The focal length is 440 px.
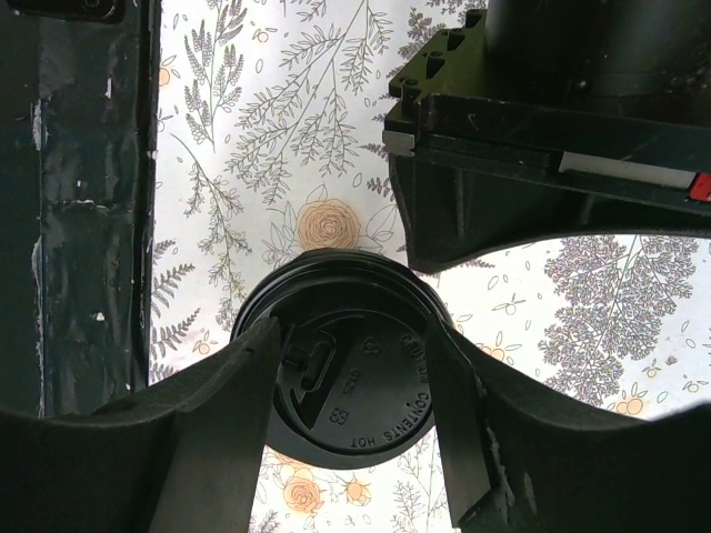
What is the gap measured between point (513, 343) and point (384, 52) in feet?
0.641

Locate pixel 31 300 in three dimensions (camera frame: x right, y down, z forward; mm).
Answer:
(-222, 20, 295)

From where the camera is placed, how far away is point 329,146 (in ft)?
0.873

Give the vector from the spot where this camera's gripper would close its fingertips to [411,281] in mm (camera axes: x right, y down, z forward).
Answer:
(21, -16, 5)

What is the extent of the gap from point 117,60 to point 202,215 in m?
0.108

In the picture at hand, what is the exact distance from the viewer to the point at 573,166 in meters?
0.107

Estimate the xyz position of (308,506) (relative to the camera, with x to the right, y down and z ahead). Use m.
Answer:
(-0.034, 0.168, 0.308)

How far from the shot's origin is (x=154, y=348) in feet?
0.969

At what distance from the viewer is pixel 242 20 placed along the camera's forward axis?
0.843 ft

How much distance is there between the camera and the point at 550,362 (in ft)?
0.917

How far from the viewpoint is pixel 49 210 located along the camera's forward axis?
0.934 feet

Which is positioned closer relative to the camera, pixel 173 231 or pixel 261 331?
pixel 261 331

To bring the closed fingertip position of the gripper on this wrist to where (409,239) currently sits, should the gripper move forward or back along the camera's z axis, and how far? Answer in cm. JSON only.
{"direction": "forward", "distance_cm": 3.5}

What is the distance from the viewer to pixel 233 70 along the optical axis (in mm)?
262

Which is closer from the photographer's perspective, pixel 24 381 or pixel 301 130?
pixel 301 130

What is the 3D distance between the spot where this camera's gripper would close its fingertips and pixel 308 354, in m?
0.020

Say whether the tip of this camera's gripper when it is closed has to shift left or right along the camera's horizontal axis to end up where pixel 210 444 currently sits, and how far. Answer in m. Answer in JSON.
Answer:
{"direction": "left", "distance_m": 0.026}

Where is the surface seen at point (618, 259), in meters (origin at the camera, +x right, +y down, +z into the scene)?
(0.161, -0.007, 0.266)

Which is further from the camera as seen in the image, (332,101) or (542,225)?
(332,101)

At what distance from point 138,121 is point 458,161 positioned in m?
0.233

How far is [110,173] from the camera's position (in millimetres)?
279

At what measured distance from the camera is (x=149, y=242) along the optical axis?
0.284m

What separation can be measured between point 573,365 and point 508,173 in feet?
0.686

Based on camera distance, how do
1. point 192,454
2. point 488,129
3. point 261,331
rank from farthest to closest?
point 261,331 > point 488,129 > point 192,454

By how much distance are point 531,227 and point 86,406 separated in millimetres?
319

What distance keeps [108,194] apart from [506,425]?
0.289 metres

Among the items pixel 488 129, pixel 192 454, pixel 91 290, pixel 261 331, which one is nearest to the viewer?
pixel 192 454
